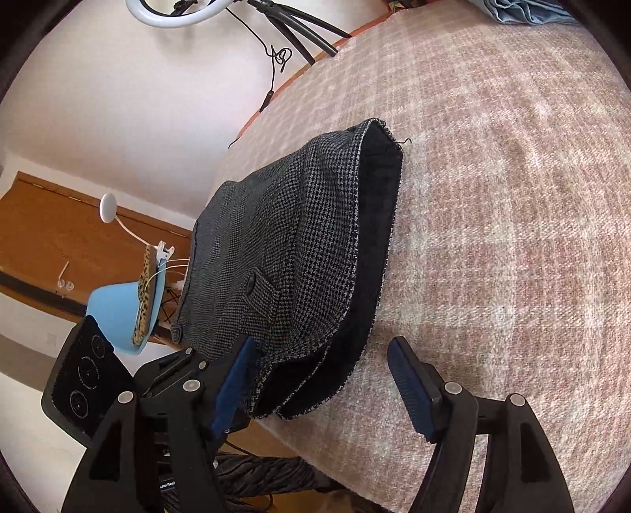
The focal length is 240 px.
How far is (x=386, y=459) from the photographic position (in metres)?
0.130

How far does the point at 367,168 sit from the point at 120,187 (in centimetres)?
179.5

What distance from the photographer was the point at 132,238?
123.8 centimetres

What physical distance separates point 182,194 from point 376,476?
5.077ft

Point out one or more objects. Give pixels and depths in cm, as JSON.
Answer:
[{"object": "hem", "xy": [374, 220], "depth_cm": 17.2}]

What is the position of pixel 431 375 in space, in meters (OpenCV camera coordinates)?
(0.043, 0.039, 0.080)

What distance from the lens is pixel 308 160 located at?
175 millimetres

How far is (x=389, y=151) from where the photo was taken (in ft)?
0.583

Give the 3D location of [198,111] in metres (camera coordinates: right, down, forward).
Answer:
(-0.392, -0.524, 0.598)

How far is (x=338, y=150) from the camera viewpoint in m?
0.154

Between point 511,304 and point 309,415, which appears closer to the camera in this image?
point 511,304

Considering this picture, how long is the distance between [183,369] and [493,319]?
192 mm

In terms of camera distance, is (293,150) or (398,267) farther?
(293,150)

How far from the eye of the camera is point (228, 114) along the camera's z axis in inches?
24.22

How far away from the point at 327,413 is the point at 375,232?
151 mm

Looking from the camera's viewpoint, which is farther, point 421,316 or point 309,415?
point 309,415

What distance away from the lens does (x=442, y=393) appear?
7.0cm

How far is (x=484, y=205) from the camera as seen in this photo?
0.421ft
